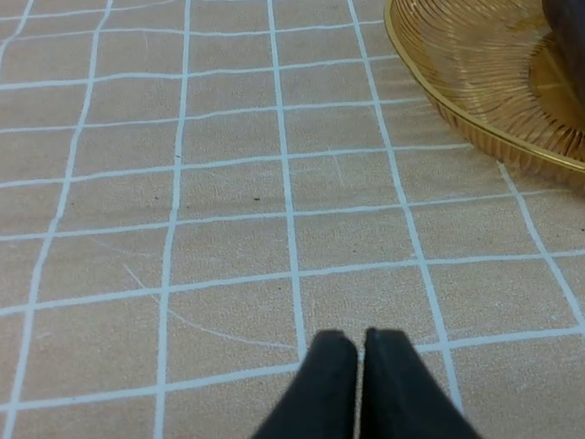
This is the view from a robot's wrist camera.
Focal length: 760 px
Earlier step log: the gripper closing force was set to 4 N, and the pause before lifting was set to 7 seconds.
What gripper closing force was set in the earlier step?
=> The gripper closing force was set to 4 N.
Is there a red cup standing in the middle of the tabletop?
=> No, there is not.
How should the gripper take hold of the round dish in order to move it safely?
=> Grip the rim gently and keep it level.
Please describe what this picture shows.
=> The picture shows a beige surface marked with a light-coloured grid, with a translucent amber dish holding a dark object at the upper right and dark gripper fingers at the bottom.
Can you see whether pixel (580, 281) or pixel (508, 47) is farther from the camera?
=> pixel (508, 47)
